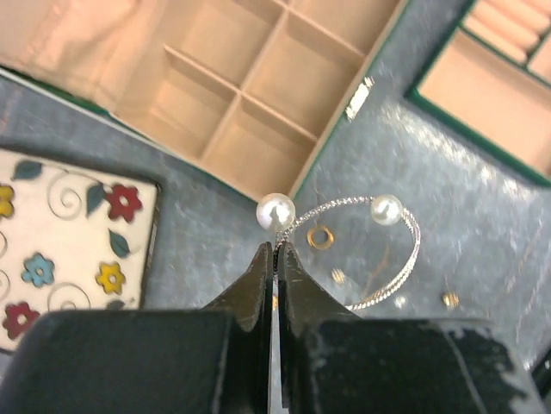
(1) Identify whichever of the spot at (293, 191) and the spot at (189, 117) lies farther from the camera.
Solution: The spot at (189, 117).
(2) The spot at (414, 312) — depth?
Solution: About 33.6 cm.
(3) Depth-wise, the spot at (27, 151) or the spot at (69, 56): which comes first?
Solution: The spot at (69, 56).
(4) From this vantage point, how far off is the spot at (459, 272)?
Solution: About 32.8 cm.
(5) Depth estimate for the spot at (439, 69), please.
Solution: About 30.5 cm.
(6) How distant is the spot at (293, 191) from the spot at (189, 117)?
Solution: About 13.5 cm.
